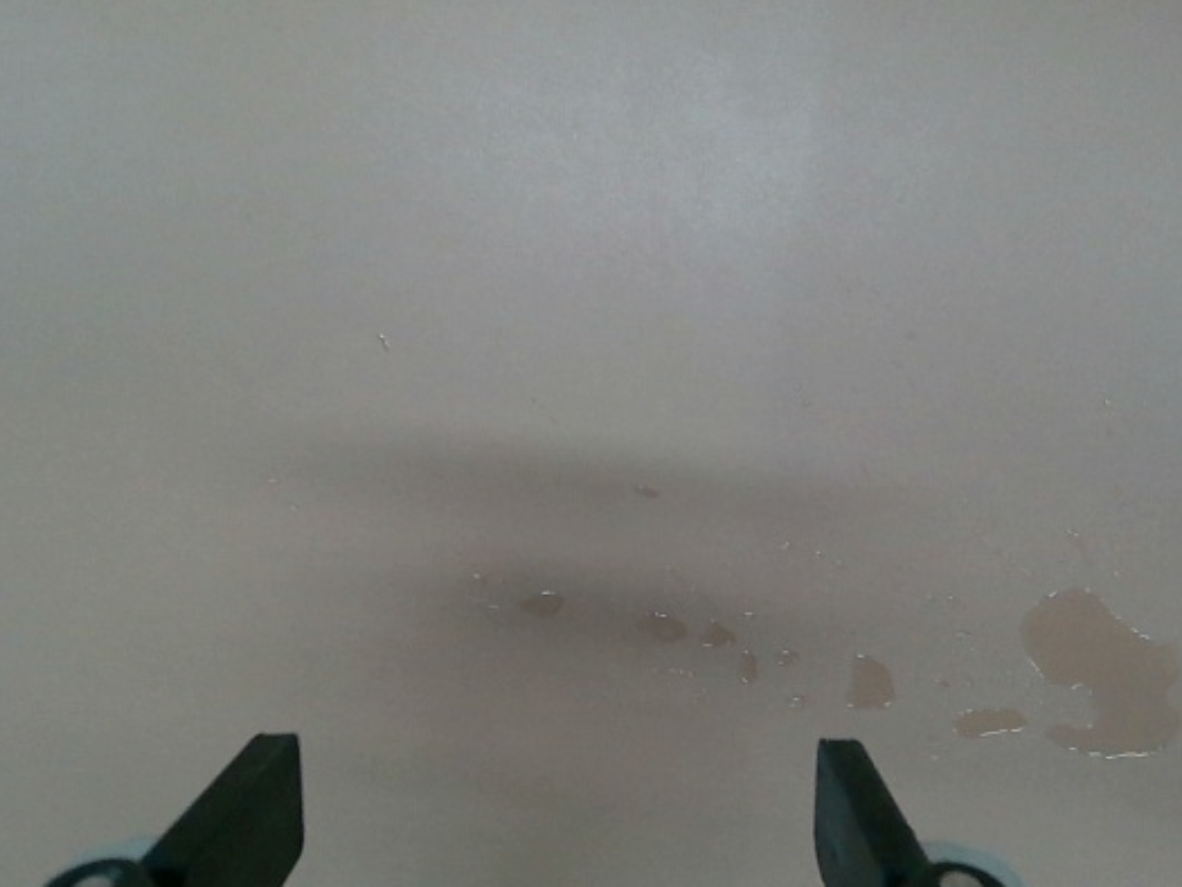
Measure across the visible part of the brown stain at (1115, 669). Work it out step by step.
Physical size ~ 7.1 cm
Edge pixels: (1060, 684), (1173, 654)
Size in pixels = sqrt((1173 - 1060)**2 + (684 - 654)**2) = 117 px
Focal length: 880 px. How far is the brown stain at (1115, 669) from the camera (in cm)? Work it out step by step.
Distance = focal length * physical size / size in pixels = 880 * 7.1 / 117 = 53.4 cm
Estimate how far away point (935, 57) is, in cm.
48.1
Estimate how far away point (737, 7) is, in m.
0.48
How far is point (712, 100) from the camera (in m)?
0.49
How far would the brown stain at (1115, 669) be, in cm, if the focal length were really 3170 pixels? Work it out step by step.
Distance = focal length * physical size / size in pixels = 3170 * 7.1 / 117 = 192.4 cm
